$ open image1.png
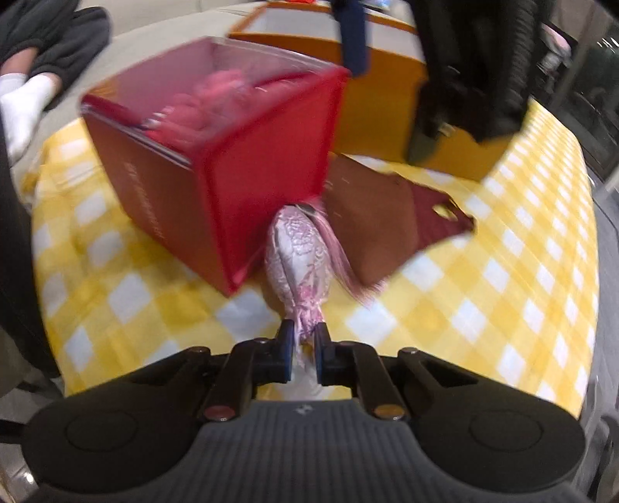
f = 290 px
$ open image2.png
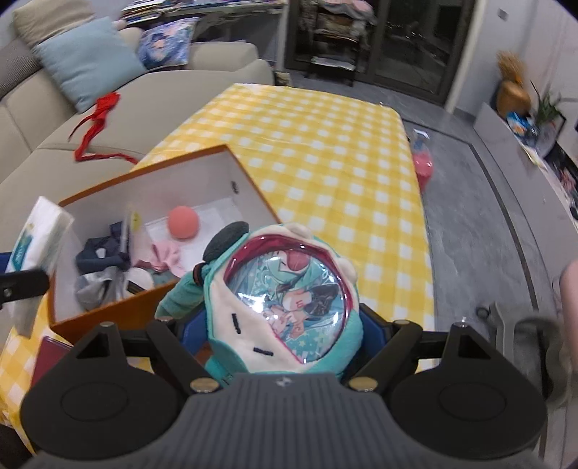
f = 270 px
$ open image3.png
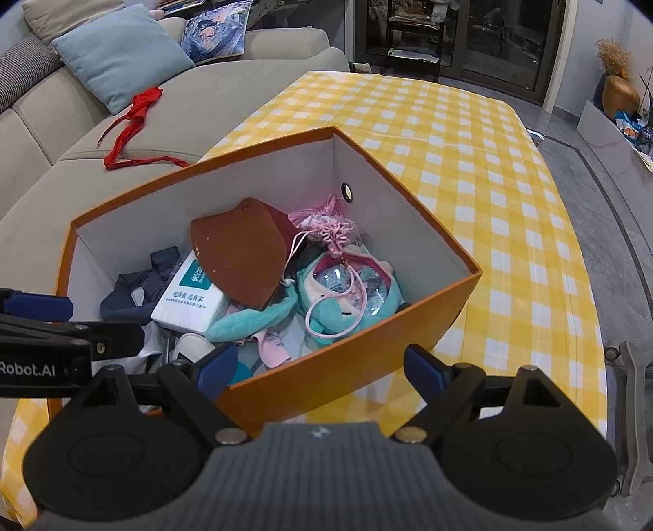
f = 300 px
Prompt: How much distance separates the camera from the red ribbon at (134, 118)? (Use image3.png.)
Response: 56.4 centimetres

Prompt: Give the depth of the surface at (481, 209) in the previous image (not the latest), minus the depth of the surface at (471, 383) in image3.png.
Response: 109.9 centimetres

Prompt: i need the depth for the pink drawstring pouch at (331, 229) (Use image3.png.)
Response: 28.6 centimetres

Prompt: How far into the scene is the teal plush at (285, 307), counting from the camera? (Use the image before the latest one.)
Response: 13.0 centimetres

